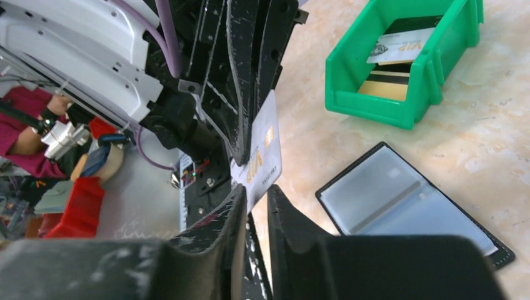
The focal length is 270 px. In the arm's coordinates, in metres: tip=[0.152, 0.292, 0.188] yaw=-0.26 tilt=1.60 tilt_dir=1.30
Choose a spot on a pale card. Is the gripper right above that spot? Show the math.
Pale card: pixel (263, 154)
Where the gripper would land: (258, 189)
Gap right in the picture ≈ 0.011 m
Gap up in the picture ≈ 0.012 m
Picture right, in the arm's axes = (cos(yaw), sin(yaw)) = (cos(-0.26), sin(-0.26)) = (0.966, -0.257)
Picture up, in the arm's axes = (-sin(yaw), cos(yaw)) = (0.257, 0.966)
Move = gap right × picture right + gap up × picture up = 0.011 × (0.966, -0.257) + 0.012 × (0.257, 0.966) = (0.014, 0.009) m
Target = tip + move = (0.152, 0.292) + (0.014, 0.009) = (0.166, 0.301) m
Distance to move = √(0.014² + 0.009²) = 0.017 m
Lined up (within 0.02 m)? 0.017 < 0.02, so yes
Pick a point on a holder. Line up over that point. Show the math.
Holder: pixel (406, 200)
Where the gripper would land: (258, 189)
Gap right in the picture ≈ 0.065 m
Gap up in the picture ≈ 0.057 m (as if seen from straight overhead; perspective puts the point's pixel below the landing spot)
Picture right, in the arm's axes = (cos(yaw), sin(yaw)) = (cos(-0.26), sin(-0.26)) = (0.966, -0.257)
Picture up, in the arm's axes = (-sin(yaw), cos(yaw)) = (0.257, 0.966)
Move = gap right × picture right + gap up × picture up = 0.065 × (0.966, -0.257) + 0.057 × (0.257, 0.966) = (0.077, 0.038) m
Target = tip + move = (0.152, 0.292) + (0.077, 0.038) = (0.229, 0.330) m
Distance to move = √(0.077² + 0.038²) = 0.086 m
Already lined up (within 0.02 m)? 0.086 ≥ 0.02, so no
